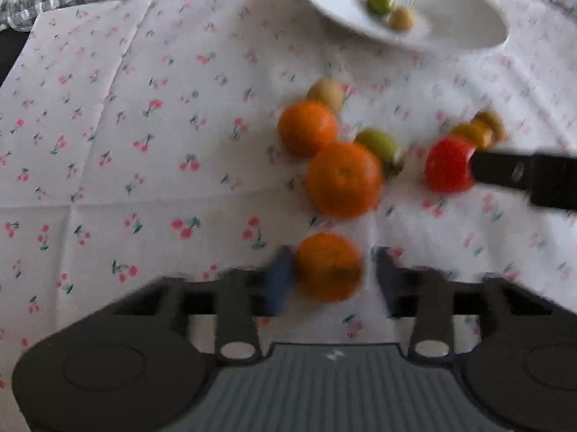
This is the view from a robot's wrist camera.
Question: After mirroring the image top-to-bottom, is the small green oval fruit located at (379,143) on the right or left side?
Answer: Right.

Question: If the image were rotated by four quarter turns, would the small green oval fruit located at (379,143) sit on the right or left?
Answer: Right.

